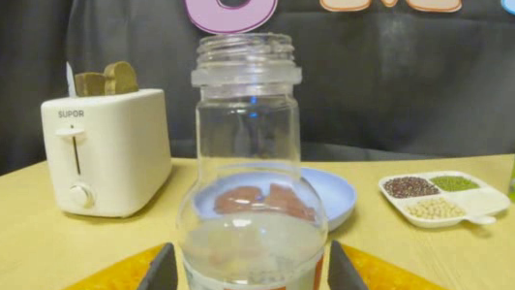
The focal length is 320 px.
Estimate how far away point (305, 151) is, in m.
0.79
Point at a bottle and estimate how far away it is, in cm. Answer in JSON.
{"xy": [252, 221], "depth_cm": 10.8}
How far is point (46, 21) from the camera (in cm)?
77.7
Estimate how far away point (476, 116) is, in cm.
62.9
